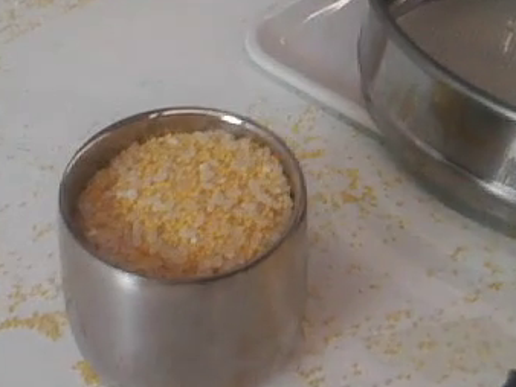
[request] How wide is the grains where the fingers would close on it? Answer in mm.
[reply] 59 millimeters
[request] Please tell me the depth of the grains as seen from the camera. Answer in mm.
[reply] 205 millimeters
